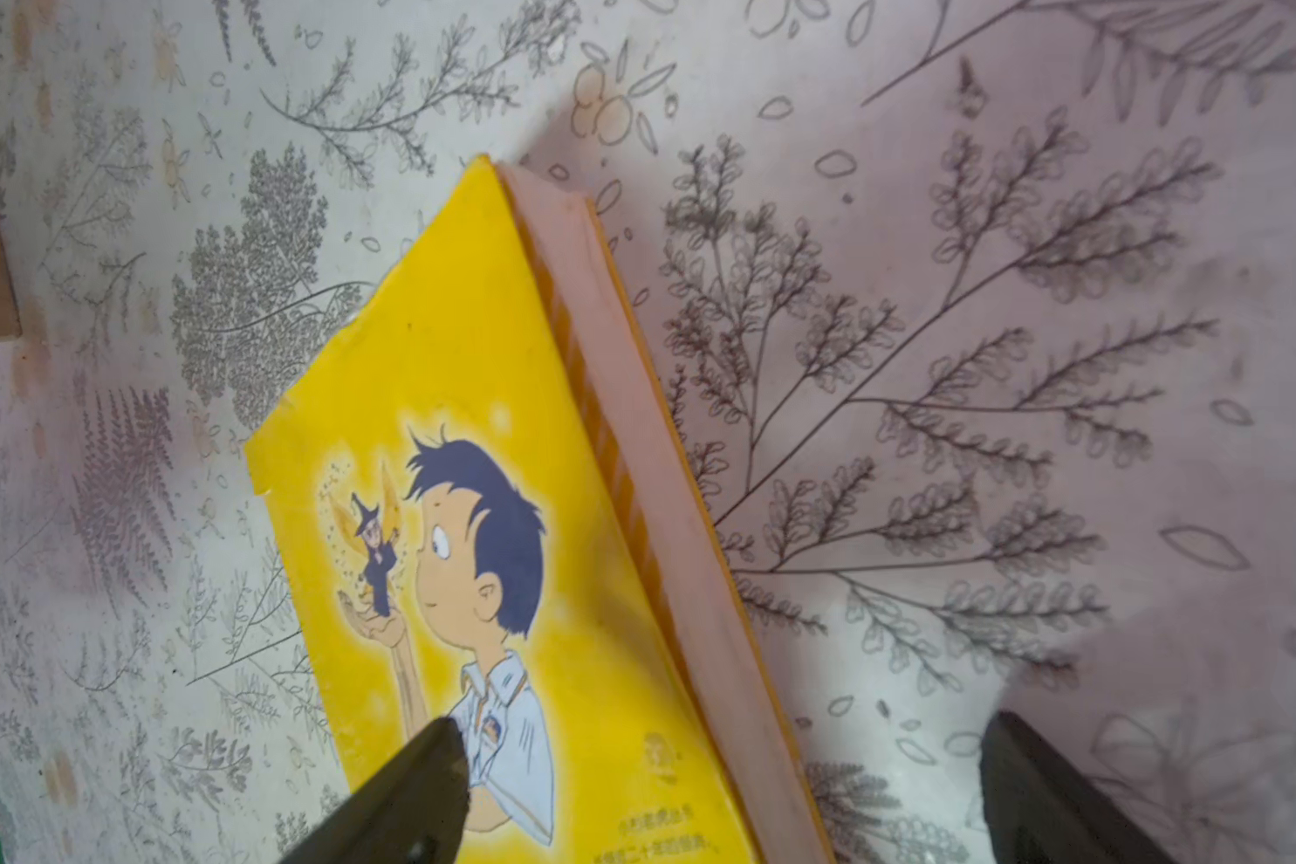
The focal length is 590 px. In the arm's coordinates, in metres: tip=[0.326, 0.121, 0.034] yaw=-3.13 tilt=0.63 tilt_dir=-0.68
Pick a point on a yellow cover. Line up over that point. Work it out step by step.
Yellow cover: at (422, 440)
Where the gripper would land: (761, 717)
Gap right in the picture: about -0.077 m
Gap up in the picture: about 0.044 m
Picture right, in the arm's axes = (cos(yaw), sin(yaw)) = (cos(-3.13), sin(-3.13)) = (-1.000, -0.012)
Picture up, in the arm's axes = (-sin(yaw), cos(yaw)) = (0.012, -1.000)
Move = gap right * picture right + gap up * picture up = -0.077 * (-1.000, -0.012) + 0.044 * (0.012, -1.000) = (0.078, -0.043) m
Goal = tip + move = (0.326, 0.121) + (0.078, -0.043) = (0.404, 0.078) m
Distance to move = sqrt(0.078^2 + (-0.043)^2) = 0.089 m
Lined up to begin with (within 0.02 m)? 0.089 >= 0.02, so no
